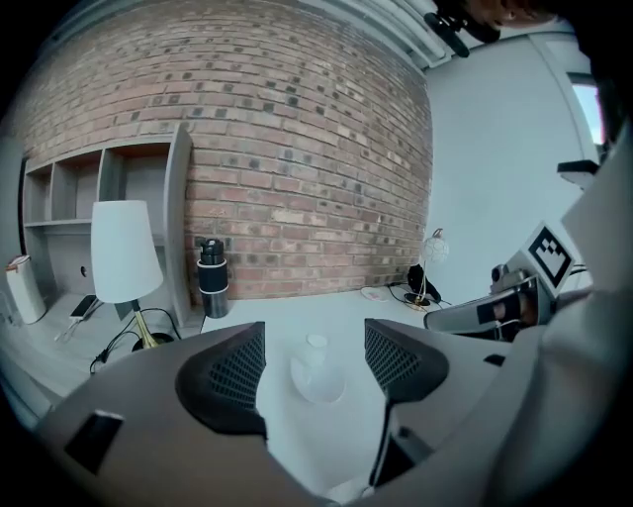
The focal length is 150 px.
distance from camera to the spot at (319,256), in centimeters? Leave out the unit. 65.3
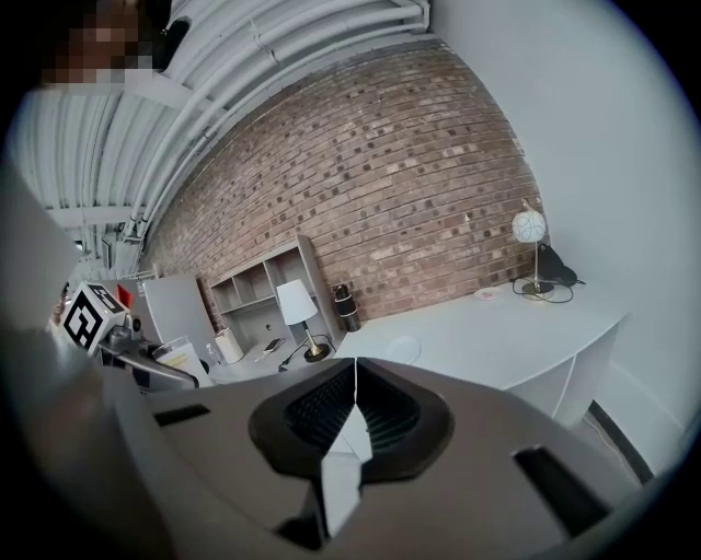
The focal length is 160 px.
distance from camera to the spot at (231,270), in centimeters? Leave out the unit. 113.5
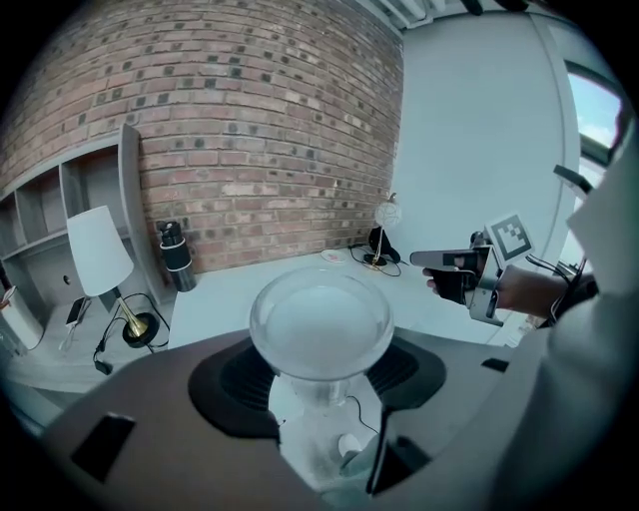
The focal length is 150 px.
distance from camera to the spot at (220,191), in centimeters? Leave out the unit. 48.4
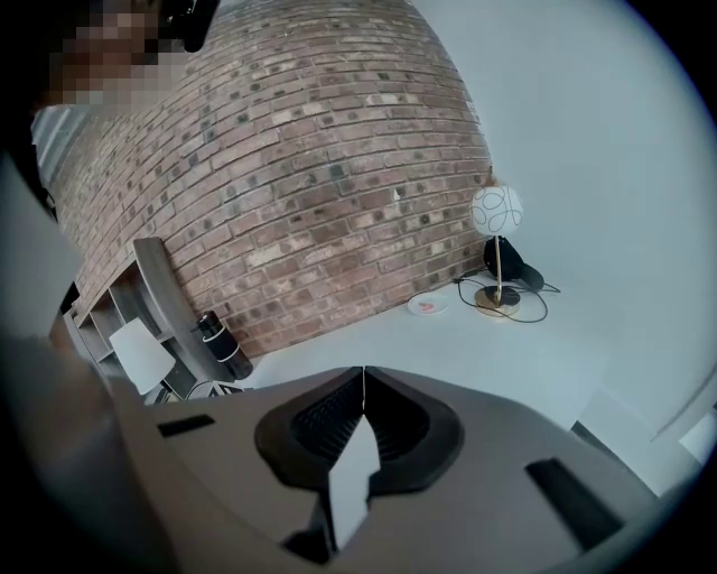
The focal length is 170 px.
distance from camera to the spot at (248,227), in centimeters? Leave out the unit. 45.8
